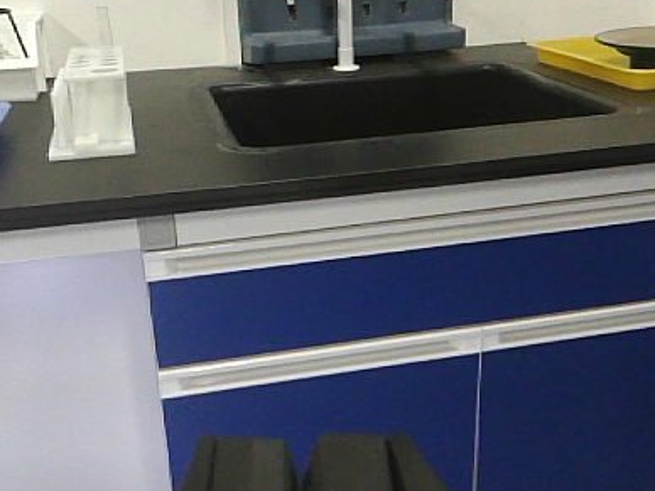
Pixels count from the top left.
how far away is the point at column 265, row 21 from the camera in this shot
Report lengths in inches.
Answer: 60.6 inches
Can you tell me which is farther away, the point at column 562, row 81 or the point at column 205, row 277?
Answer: the point at column 562, row 81
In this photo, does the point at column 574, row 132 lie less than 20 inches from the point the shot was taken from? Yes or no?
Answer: no
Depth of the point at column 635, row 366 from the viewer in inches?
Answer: 43.3 inches
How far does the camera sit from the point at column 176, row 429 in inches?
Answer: 38.5 inches
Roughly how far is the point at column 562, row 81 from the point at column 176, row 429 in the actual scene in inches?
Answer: 31.2 inches
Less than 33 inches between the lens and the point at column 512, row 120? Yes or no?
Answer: no
